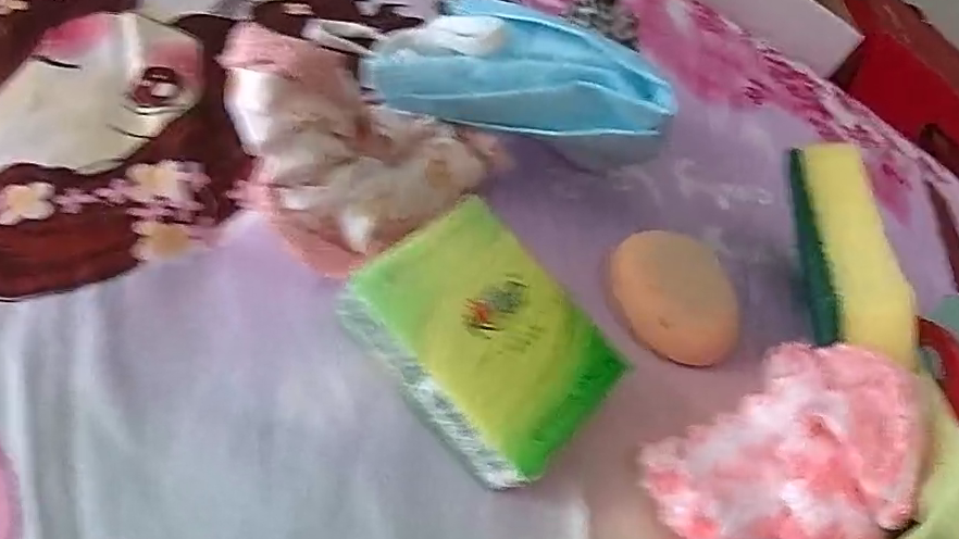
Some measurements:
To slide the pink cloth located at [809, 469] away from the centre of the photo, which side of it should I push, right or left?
left

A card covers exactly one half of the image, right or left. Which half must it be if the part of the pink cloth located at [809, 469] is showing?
left

